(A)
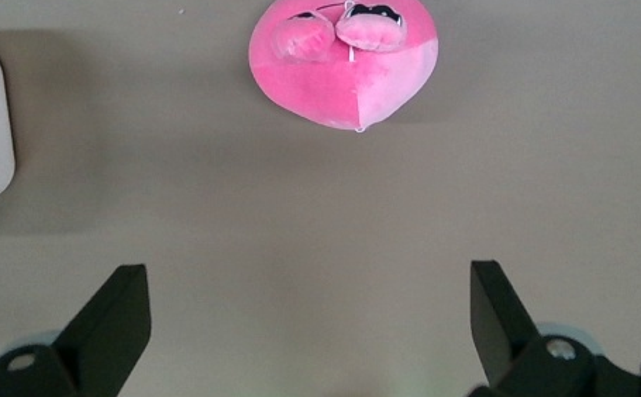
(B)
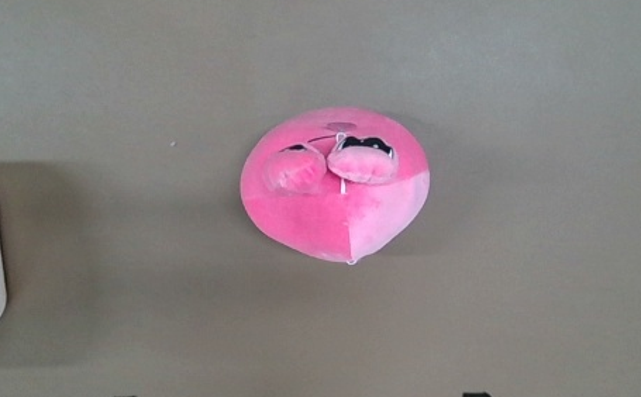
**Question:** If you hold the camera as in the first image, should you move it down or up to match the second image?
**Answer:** up

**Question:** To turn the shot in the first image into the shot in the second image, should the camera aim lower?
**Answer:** no

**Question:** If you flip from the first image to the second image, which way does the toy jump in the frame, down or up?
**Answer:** down

